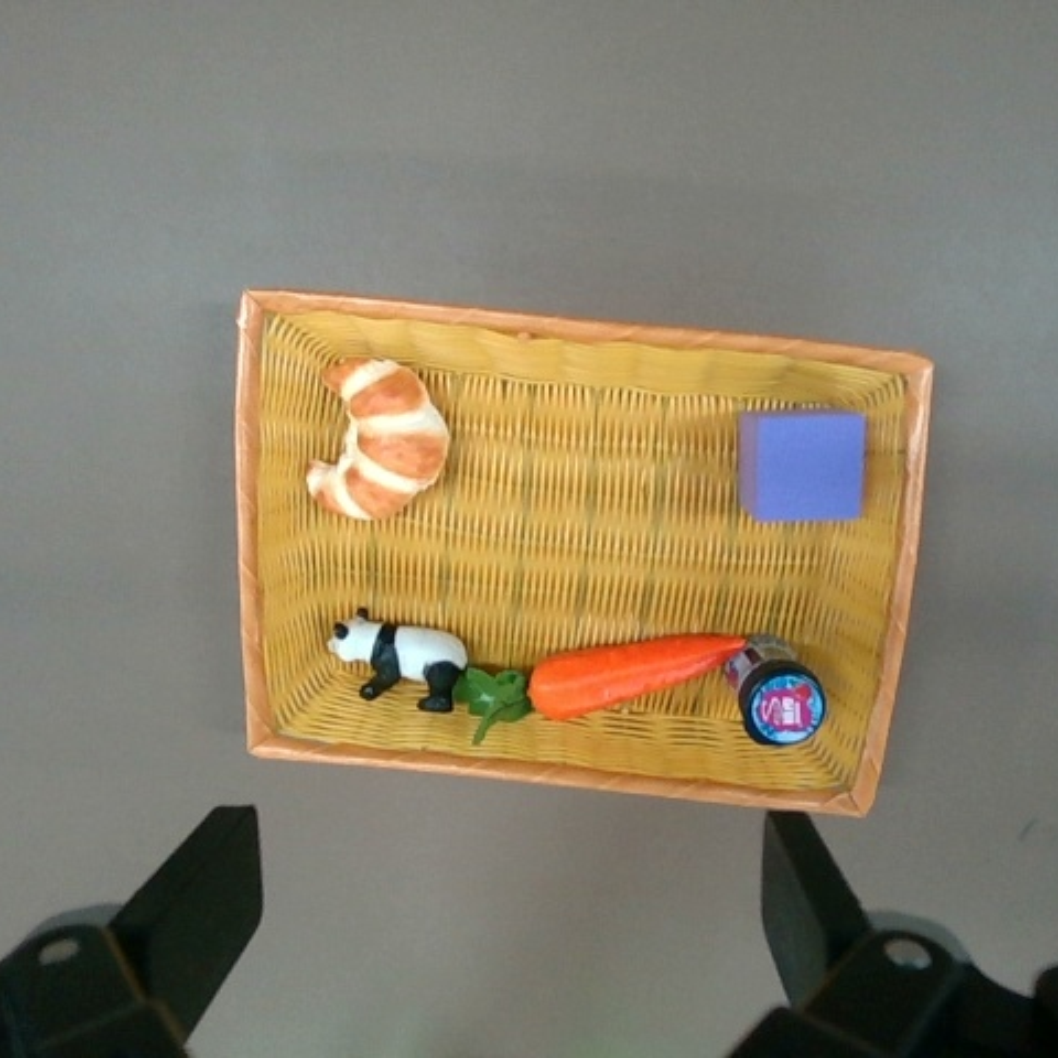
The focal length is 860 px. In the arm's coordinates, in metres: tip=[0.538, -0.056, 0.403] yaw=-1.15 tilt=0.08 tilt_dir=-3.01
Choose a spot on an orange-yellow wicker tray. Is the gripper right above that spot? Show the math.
Orange-yellow wicker tray: pixel (585, 523)
Going straight down, the gripper lands at: (563, 532)
Offset right in the image ≈ 0.015 m
Offset up in the image ≈ 0.006 m
Image right, in the arm's axes = (cos(yaw), sin(yaw)) = (cos(-1.15), sin(-1.15)) = (0.408, -0.913)
Image up, in the arm's axes = (-sin(yaw), cos(yaw)) = (0.913, 0.408)
Move = offset right × image right + offset up × image up = 0.015 × (0.408, -0.913) + 0.006 × (0.913, 0.408) = (0.012, -0.011) m
Goal = tip + move = (0.538, -0.056) + (0.012, -0.011) = (0.550, -0.067) m
Distance to move = √(0.012² + (-0.011)²) = 0.016 m
Lined up (within 0.02 m)? 0.016 < 0.02, so yes
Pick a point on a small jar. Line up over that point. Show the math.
Small jar: pixel (781, 693)
Going straight down, the gripper lands at: (563, 532)
Offset right in the image ≈ 0.126 m
Offset up in the image ≈ -0.083 m
Image right, in the arm's axes = (cos(yaw), sin(yaw)) = (cos(-1.15), sin(-1.15)) = (0.408, -0.913)
Image up, in the arm's axes = (-sin(yaw), cos(yaw)) = (0.913, 0.408)
Move = offset right × image right + offset up × image up = 0.126 × (0.408, -0.913) + (-0.083) × (0.913, 0.408) = (-0.024, -0.149) m
Goal = tip + move = (0.538, -0.056) + (-0.024, -0.149) = (0.514, -0.205) m
Distance to move = √((-0.024)² + (-0.149)²) = 0.151 m
Lined up to begin with (within 0.02 m)? 0.151 ≥ 0.02, so no
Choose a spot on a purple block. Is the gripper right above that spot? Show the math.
Purple block: pixel (801, 457)
Going straight down, the gripper lands at: (563, 532)
Offset right in the image ≈ 0.138 m
Offset up in the image ≈ 0.051 m
Image right, in the arm's axes = (cos(yaw), sin(yaw)) = (cos(-1.15), sin(-1.15)) = (0.408, -0.913)
Image up, in the arm's axes = (-sin(yaw), cos(yaw)) = (0.913, 0.408)
Move = offset right × image right + offset up × image up = 0.138 × (0.408, -0.913) + 0.051 × (0.913, 0.408) = (0.103, -0.105) m
Goal = tip + move = (0.538, -0.056) + (0.103, -0.105) = (0.641, -0.161) m
Distance to move = √(0.103² + (-0.105)²) = 0.147 m
Lined up (within 0.02 m)? 0.147 ≥ 0.02, so no
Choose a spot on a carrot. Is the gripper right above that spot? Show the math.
Carrot: pixel (594, 677)
Going straight down, the gripper lands at: (563, 532)
Offset right in the image ≈ 0.019 m
Offset up in the image ≈ -0.091 m
Image right, in the arm's axes = (cos(yaw), sin(yaw)) = (cos(-1.15), sin(-1.15)) = (0.408, -0.913)
Image up, in the arm's axes = (-sin(yaw), cos(yaw)) = (0.913, 0.408)
Move = offset right × image right + offset up × image up = 0.019 × (0.408, -0.913) + (-0.091) × (0.913, 0.408) = (-0.075, -0.054) m
Goal = tip + move = (0.538, -0.056) + (-0.075, -0.054) = (0.463, -0.110) m
Distance to move = √((-0.075)² + (-0.054)²) = 0.092 m
Lined up (within 0.02 m)? 0.092 ≥ 0.02, so no
